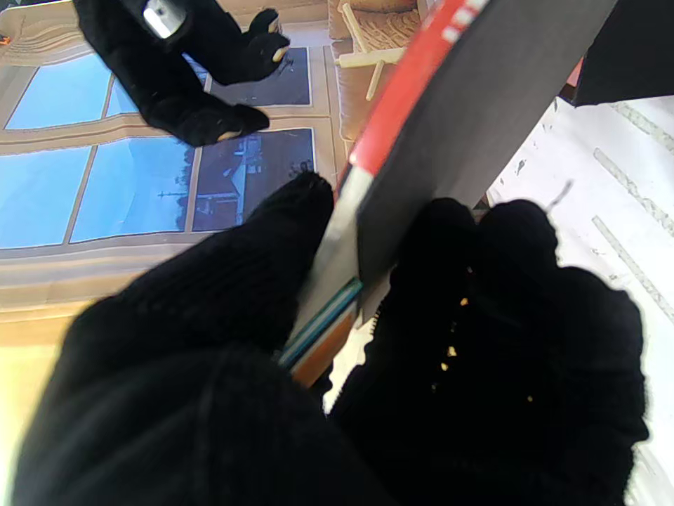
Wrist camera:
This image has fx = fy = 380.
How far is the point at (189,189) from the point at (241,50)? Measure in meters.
Approx. 0.512m.

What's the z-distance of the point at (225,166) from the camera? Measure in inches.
Approx. 28.3in.

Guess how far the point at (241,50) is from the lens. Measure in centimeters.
Approx. 22.5cm.

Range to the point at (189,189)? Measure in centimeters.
Approx. 69.2cm.

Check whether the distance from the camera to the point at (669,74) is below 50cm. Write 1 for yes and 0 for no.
1

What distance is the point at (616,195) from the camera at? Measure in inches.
Approx. 11.6in.

